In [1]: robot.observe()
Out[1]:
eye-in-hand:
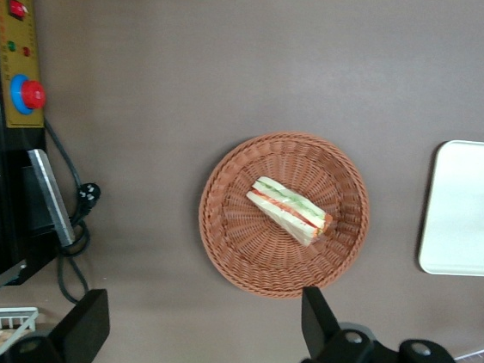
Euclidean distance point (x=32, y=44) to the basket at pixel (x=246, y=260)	506 millimeters
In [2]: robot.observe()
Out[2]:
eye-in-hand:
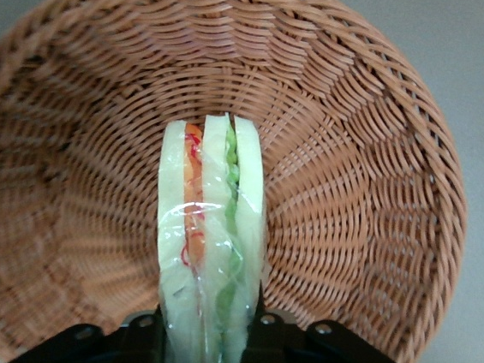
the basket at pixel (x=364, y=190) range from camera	215 millimeters
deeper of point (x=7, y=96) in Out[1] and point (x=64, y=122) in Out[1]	point (x=64, y=122) in Out[1]
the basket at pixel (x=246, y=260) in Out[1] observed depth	619 millimeters
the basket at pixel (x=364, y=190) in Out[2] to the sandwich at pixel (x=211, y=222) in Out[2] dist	126 millimeters
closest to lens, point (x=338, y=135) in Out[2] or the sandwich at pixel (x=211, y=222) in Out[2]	the sandwich at pixel (x=211, y=222) in Out[2]
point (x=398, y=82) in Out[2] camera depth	161 millimeters
